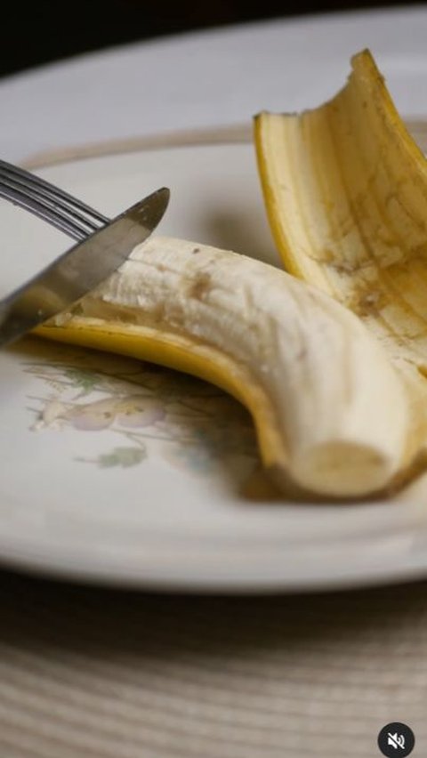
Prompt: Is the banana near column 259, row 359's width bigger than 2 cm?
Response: Yes

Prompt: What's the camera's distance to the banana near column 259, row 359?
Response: 60.9 cm

